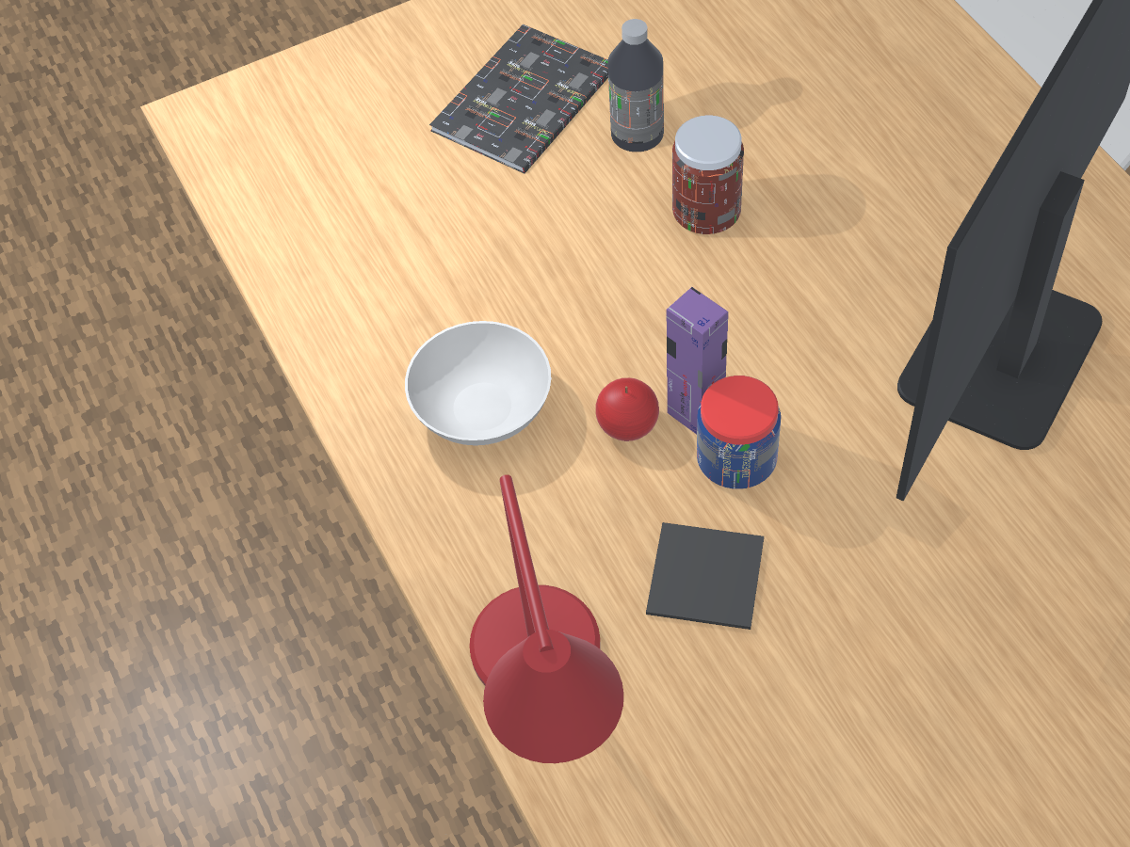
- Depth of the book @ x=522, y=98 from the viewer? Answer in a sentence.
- The book @ x=522, y=98 sits about 2.14 m away.
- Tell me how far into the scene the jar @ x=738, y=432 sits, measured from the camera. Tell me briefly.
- Somewhere near 1.73 m.
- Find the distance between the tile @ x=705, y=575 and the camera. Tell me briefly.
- Looks like 1.75 m.
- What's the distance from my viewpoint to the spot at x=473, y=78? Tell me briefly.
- 2.17 m, roughly.
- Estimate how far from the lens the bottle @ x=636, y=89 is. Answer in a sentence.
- I'd estimate 2.01 m.
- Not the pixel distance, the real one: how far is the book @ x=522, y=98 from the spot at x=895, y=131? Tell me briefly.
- Roughly 0.47 m in a straight line.
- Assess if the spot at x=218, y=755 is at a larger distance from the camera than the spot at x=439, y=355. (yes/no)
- Yes
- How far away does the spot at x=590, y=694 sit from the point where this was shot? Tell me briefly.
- 1.42 m.
